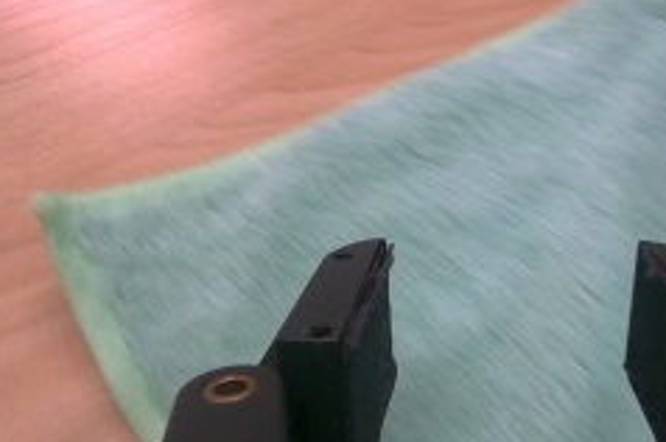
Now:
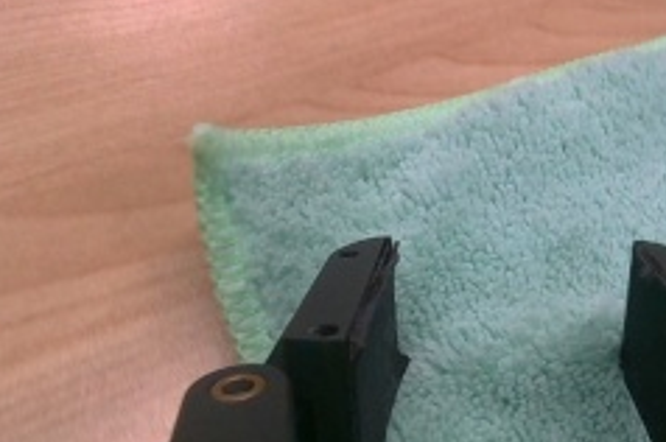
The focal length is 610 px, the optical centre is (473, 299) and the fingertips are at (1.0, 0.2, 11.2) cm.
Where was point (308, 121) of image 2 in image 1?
[159, 164]
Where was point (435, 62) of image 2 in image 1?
[269, 95]
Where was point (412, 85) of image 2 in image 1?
[250, 117]
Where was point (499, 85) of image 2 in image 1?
[330, 108]
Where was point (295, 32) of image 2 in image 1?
[149, 89]
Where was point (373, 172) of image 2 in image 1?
[217, 200]
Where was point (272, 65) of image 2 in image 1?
[128, 119]
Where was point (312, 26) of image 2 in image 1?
[163, 82]
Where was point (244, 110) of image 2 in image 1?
[104, 159]
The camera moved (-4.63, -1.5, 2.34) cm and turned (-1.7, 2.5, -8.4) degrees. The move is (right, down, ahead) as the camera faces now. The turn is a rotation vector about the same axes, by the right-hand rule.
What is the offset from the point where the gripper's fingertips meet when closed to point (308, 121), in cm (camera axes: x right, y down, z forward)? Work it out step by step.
Same point in image 1: (159, 164)
Lens distortion: small
Corrected for the turn = (159, 164) rotated by (1.7, -2.5, 8.4) degrees = (147, 94)
Disparity in x = 147 - 308 = -161 px
Pixels from centre = 147 - 473 = -326 px
Depth = (focal length * move right - pixels from centre * move ahead) / disparity = (610 * (-4.63) - (-326) * 2.34) / (-161) = (-2824.3 - (-762.84)) / (-161) = -2061.46 / (-161) = 12.8 cm
Right of the camera = (x - centre x) * depth / focal length = (308 - 473) * 12.8 / 610 = -3.5 cm
Down from the camera = (y - centre y) * depth / focal length = (121 - 299) * 12.8 / 610 = -3.7 cm
From the fingertips = (right, down, depth) - fingertips = (-3.5, -3.7, 12.8) - (1.0, 0.2, 11.2) = (-4.5, -3.9, 1.6) cm
Between the fingers? no
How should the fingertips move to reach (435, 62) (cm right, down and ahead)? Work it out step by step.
Same point in image 1: (269, 95)
Lens distortion: small
Corrected for the turn = (269, 95) rotated by (1.7, -2.5, 8.4) degrees = (271, 41)
Disparity in x = 271 - 435 = -164 px
Pixels from centre = 271 - 473 = -202 px
Depth = (focal length * move right - pixels from centre * move ahead) / disparity = (610 * (-4.63) - (-202) * 2.34) / (-164) = (-2824.3 - (-472.68)) / (-164) = -2351.62 / (-164) = 14.3 cm
Right of the camera = (x - centre x) * depth / focal length = (435 - 473) * 14.3 / 610 = -0.9 cm
Down from the camera = (y - centre y) * depth / focal length = (62 - 299) * 14.3 / 610 = -5.6 cm
From the fingertips = (right, down, depth) - fingertips = (-0.9, -5.6, 14.3) - (1.0, 0.2, 11.2) = (-1.9, -5.8, 3.1) cm
Between the fingers? no
